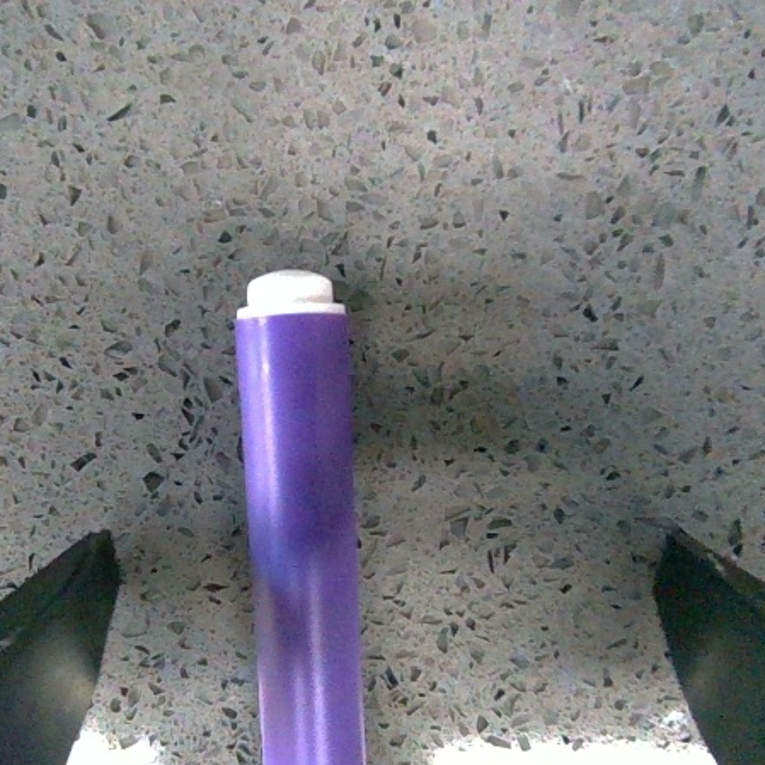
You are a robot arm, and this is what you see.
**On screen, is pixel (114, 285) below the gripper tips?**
No.

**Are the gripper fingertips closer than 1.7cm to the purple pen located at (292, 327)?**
No.

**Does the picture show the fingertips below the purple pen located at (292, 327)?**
Yes.

